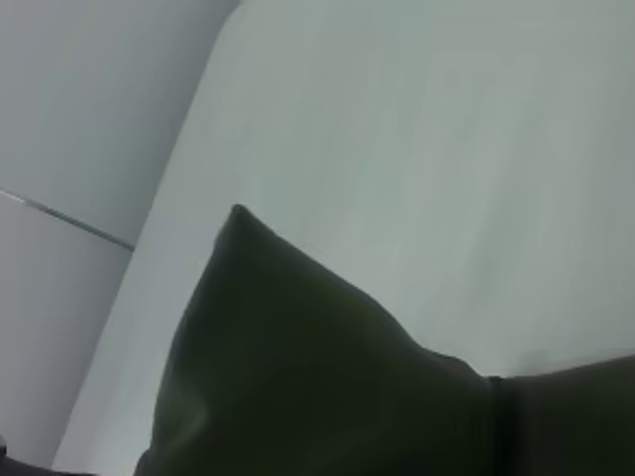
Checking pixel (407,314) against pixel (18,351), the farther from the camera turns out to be pixel (18,351).
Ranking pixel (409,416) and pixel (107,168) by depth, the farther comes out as pixel (107,168).
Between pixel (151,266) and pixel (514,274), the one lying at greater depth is pixel (151,266).
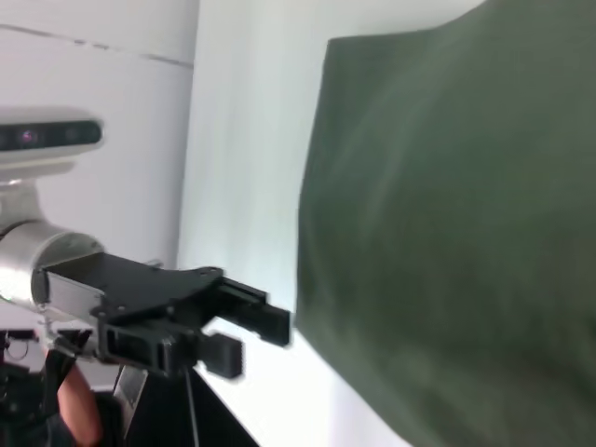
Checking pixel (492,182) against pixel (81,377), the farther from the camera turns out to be pixel (81,377).
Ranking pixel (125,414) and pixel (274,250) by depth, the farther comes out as pixel (125,414).
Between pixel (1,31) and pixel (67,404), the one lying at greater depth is pixel (67,404).
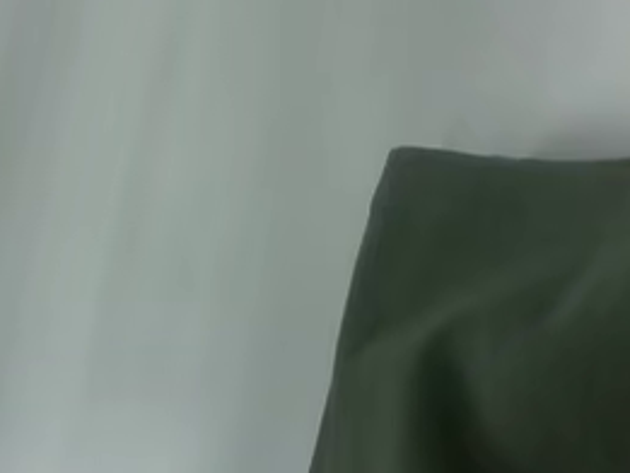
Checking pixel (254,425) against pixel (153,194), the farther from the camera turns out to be pixel (153,194).
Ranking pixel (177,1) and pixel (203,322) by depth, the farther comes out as pixel (177,1).
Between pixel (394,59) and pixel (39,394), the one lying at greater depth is pixel (39,394).
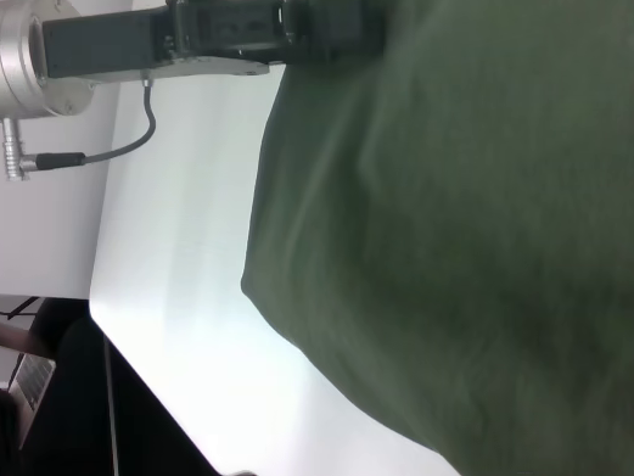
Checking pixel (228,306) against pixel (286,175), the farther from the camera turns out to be pixel (228,306).
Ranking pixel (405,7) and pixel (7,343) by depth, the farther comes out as pixel (7,343).
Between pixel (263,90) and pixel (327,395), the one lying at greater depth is pixel (263,90).
